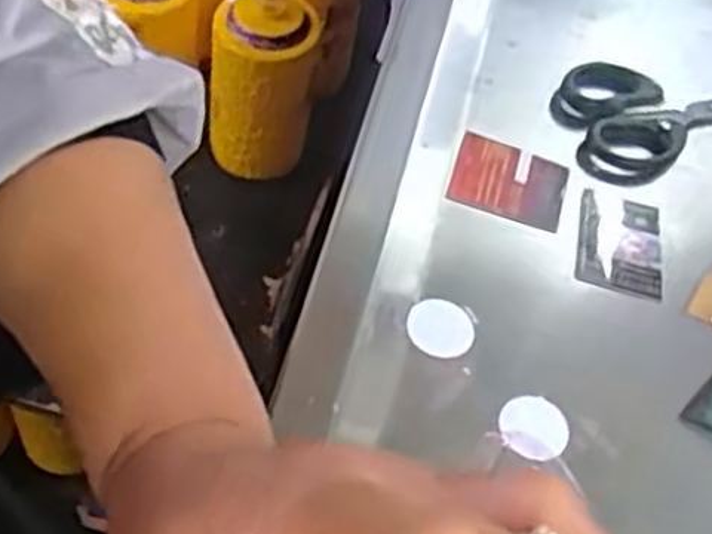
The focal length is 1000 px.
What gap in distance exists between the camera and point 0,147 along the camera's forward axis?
31.2 centimetres

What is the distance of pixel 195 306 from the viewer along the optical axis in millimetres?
312

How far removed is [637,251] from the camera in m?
0.462

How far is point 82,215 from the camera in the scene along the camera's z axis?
0.315 m

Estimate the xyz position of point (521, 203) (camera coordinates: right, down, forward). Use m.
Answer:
(0.075, -0.028, 0.468)

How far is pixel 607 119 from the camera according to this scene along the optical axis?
0.492 meters

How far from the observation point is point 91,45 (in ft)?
1.081

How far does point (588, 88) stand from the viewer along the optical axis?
1.659ft

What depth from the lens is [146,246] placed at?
0.314 m

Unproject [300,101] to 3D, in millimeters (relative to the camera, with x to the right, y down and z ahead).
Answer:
(-47, -133, 839)

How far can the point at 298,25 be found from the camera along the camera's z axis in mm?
828
